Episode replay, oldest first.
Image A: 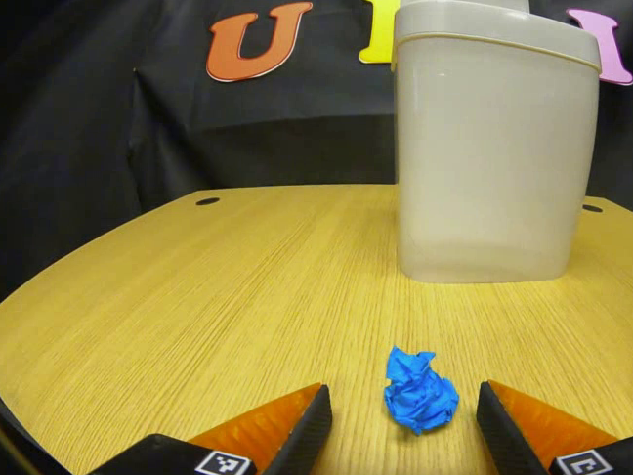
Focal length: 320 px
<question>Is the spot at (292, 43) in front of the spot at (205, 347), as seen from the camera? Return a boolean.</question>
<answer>False</answer>
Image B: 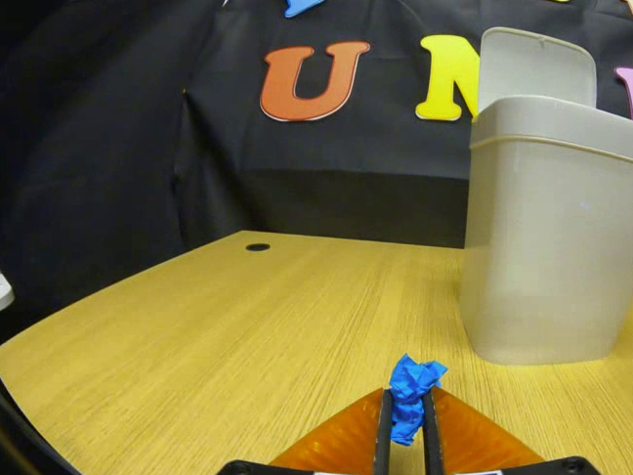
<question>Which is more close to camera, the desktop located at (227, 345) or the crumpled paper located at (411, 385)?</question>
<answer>crumpled paper</answer>
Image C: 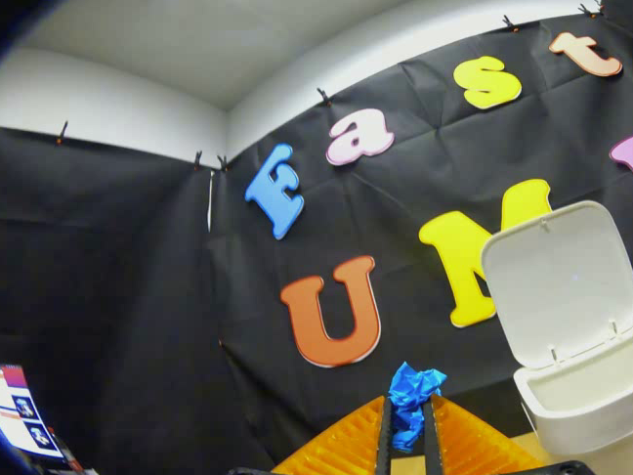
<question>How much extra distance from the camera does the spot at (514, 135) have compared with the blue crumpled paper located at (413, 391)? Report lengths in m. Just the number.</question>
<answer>0.538</answer>
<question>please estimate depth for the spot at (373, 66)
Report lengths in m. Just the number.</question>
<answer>1.106</answer>
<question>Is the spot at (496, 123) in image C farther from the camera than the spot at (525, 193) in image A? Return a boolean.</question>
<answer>True</answer>
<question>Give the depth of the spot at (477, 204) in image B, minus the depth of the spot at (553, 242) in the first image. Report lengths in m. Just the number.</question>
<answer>0.096</answer>
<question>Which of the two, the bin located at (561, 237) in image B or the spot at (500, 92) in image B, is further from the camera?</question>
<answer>spot at (500, 92) in image B</answer>
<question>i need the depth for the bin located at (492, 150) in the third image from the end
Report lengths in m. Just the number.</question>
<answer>0.206</answer>
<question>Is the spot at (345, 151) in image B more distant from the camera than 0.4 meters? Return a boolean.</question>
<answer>True</answer>
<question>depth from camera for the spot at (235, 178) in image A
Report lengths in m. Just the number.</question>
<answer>0.786</answer>
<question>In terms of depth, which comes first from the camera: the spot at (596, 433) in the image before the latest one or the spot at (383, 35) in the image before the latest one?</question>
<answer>spot at (596, 433) in the image before the latest one</answer>
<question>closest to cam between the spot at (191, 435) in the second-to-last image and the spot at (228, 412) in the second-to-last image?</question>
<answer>spot at (191, 435) in the second-to-last image</answer>
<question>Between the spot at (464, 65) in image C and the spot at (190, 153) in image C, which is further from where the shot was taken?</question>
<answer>spot at (190, 153) in image C</answer>
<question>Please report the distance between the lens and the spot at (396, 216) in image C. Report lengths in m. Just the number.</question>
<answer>0.787</answer>
